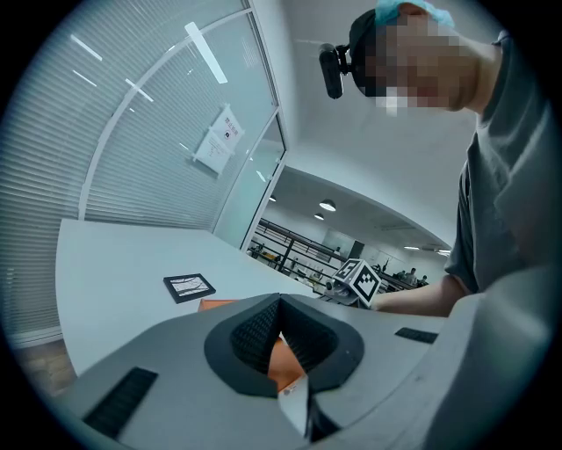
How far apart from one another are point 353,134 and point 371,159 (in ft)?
2.19

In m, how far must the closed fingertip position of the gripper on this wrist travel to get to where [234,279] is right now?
0.57

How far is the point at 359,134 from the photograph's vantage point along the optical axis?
2.18 metres

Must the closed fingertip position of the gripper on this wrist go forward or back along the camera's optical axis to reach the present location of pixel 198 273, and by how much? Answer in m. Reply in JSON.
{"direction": "forward", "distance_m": 0.360}

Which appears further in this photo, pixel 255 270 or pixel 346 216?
pixel 346 216

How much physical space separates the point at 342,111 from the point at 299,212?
3074 millimetres

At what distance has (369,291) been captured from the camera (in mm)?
206

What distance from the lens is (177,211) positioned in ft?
2.63

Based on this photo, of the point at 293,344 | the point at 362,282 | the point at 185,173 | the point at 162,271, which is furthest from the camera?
the point at 185,173

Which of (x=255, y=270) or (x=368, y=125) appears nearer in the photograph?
(x=255, y=270)

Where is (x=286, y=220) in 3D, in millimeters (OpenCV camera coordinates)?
(148, -154, 4434)

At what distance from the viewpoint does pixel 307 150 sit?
92.81 inches

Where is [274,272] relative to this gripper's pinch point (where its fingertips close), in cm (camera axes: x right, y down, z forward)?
(-6.3, 28.2, 77.6)

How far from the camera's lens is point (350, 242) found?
13.549ft

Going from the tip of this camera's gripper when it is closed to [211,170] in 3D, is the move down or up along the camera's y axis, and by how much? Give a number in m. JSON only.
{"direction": "up", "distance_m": 0.492}

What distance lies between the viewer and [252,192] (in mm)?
1880

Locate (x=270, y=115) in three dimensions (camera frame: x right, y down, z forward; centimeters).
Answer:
(-13.3, -127.7, 128.4)

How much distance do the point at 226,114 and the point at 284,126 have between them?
3.788 feet

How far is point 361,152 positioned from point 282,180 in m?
2.85

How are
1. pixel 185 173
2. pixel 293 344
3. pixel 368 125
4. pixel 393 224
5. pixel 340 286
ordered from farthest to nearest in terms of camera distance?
1. pixel 393 224
2. pixel 368 125
3. pixel 185 173
4. pixel 340 286
5. pixel 293 344

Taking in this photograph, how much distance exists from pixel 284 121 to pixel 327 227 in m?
3.41

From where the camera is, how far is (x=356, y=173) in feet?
7.04

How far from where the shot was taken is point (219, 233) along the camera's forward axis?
4.890 feet

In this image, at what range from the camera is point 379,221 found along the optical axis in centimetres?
399.4

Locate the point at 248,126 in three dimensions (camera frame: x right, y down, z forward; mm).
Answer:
(-320, -948, 1077)

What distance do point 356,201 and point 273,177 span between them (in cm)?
328.9

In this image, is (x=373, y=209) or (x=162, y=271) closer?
(x=162, y=271)
